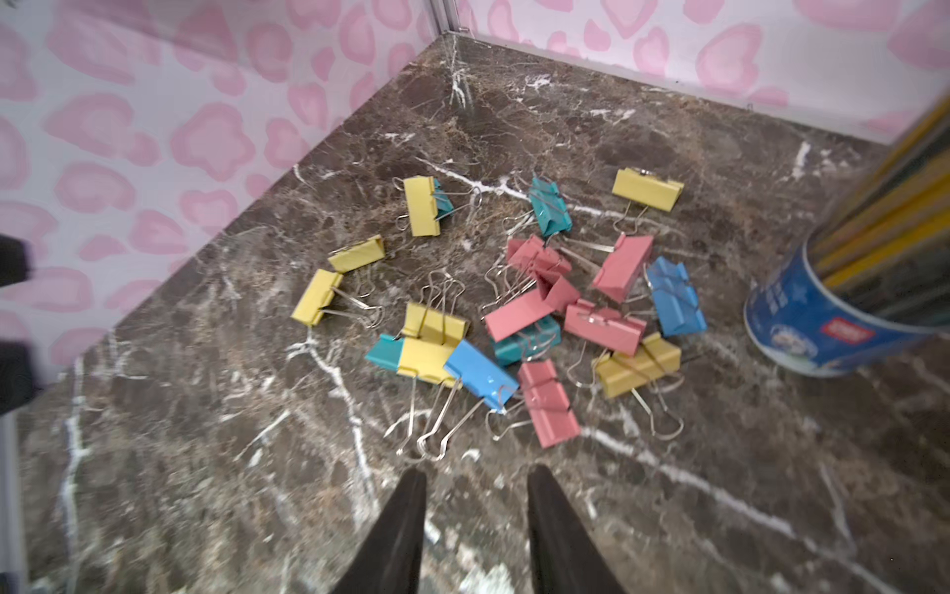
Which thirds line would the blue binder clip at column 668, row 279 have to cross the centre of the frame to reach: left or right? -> Left.
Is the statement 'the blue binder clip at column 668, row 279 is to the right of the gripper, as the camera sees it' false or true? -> True.
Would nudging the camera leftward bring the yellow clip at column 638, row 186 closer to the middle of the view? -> No.
